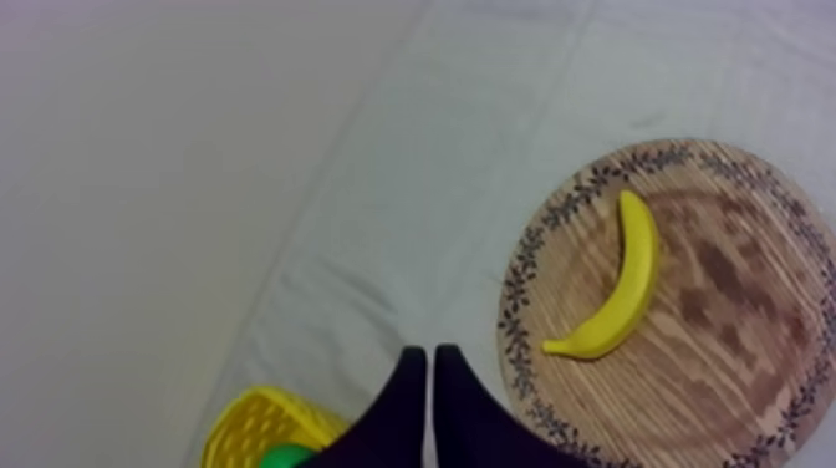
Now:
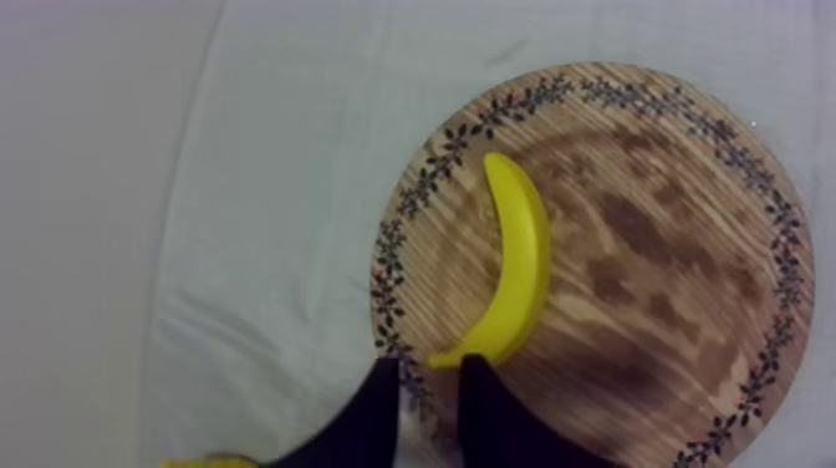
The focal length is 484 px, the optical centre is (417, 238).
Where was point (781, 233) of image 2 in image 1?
[829, 293]
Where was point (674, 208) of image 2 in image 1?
[752, 261]
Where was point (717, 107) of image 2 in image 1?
[795, 190]
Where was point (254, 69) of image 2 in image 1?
[432, 84]
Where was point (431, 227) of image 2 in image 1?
[566, 239]
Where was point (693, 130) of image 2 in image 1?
[775, 204]
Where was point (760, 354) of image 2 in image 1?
[801, 387]
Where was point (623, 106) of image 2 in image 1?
[727, 177]
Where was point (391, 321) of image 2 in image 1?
[516, 308]
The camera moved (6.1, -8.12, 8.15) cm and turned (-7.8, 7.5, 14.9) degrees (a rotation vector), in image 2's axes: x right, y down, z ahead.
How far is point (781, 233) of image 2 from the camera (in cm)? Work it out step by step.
In image 1: (829, 293)
Lens distortion: too large to triangulate
Depth ≈ 27.1 cm
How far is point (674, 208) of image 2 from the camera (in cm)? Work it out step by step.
In image 1: (752, 261)
Lens distortion: too large to triangulate
Depth ≈ 30.7 cm
